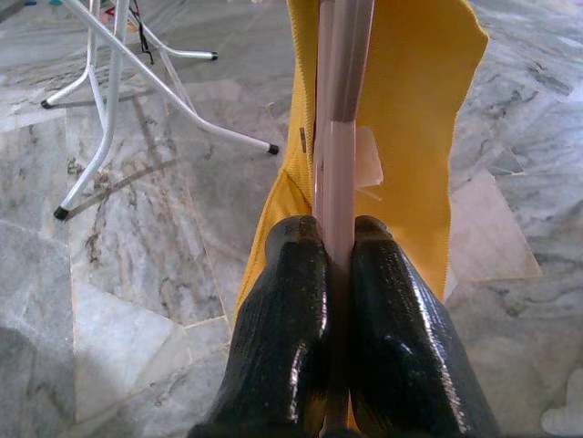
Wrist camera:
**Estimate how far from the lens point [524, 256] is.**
875 millimeters.

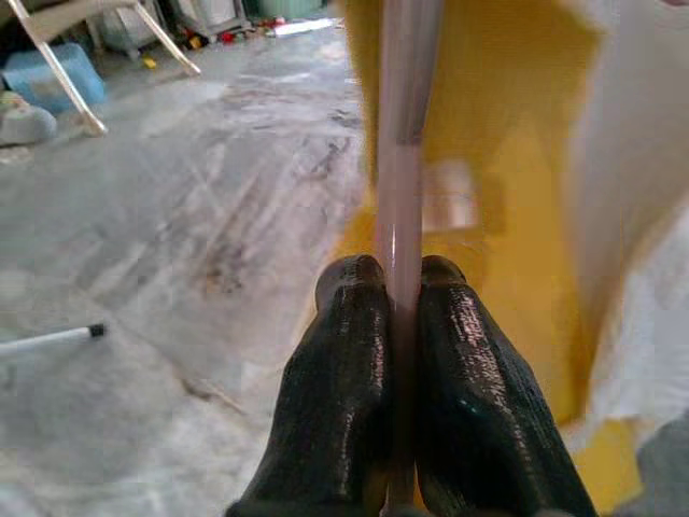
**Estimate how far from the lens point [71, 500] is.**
756 millimeters.

